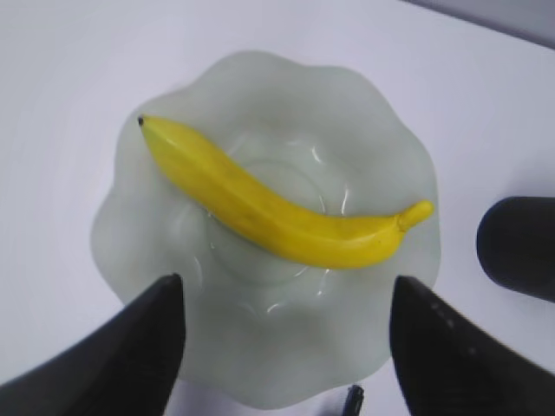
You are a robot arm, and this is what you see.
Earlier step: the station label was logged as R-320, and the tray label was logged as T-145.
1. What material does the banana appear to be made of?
It appears to be made of smooth, glossy plastic.
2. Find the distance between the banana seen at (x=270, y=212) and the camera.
~28.4 centimeters.
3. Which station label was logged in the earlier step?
The station label was logged as R-320.
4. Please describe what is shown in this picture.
A yellow banana rests in a pale, scalloped-edged dish on a light surface, with a dark object at the right and two dark gripper fingers at the lower edge.
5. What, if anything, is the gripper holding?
The gripper does not appear to be holding anything.
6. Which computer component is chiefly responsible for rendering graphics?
The graphics processing unit (GPU).
